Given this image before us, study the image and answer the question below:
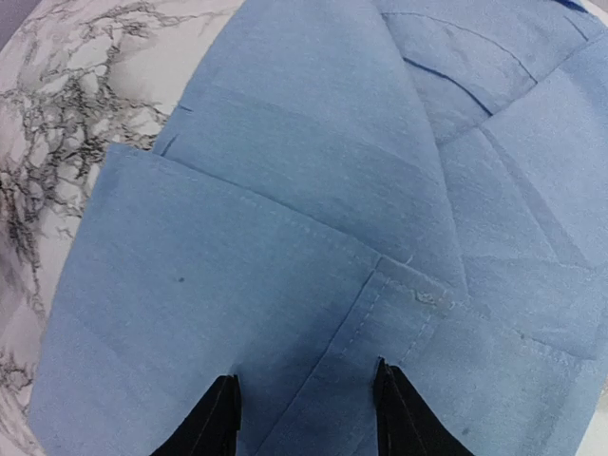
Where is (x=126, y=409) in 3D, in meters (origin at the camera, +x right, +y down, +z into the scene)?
(-0.073, 0.080, 0.113)

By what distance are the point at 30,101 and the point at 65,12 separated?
138 millimetres

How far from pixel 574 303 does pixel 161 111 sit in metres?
0.244

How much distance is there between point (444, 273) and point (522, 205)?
0.167 feet

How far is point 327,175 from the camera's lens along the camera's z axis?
12.4 cm

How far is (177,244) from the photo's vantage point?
126 millimetres

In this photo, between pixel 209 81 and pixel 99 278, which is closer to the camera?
pixel 99 278

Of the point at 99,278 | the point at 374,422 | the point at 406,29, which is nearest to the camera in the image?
the point at 374,422

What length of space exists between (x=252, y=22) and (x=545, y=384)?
0.231 meters

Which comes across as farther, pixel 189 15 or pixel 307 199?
pixel 189 15

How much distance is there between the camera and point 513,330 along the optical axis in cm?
10.8

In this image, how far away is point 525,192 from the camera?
0.118 metres

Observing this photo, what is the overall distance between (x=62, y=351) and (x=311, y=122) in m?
0.161

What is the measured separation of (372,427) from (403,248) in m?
0.067

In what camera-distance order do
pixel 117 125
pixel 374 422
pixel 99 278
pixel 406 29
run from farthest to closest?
1. pixel 117 125
2. pixel 406 29
3. pixel 99 278
4. pixel 374 422

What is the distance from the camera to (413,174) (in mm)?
116

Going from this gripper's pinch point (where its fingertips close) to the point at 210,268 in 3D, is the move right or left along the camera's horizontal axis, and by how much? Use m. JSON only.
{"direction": "left", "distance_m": 0.034}

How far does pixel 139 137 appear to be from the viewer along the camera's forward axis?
0.180 metres

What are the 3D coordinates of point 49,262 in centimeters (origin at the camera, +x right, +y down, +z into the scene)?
(-16.0, 2.4, 17.0)

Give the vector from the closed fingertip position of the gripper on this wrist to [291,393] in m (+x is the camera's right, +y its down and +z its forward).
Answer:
(-0.003, 0.009, 0.015)

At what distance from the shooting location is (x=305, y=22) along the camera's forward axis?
0.148m

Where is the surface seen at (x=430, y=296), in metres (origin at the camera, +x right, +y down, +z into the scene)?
(0.048, 0.026, 0.109)

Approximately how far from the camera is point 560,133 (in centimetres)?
12.0

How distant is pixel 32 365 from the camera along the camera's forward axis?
0.509ft

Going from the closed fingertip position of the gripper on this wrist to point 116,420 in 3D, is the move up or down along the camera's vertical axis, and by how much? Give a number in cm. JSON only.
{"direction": "down", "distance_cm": 3.5}

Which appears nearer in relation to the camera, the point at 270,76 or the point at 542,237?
the point at 542,237

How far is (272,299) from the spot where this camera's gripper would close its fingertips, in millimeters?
35
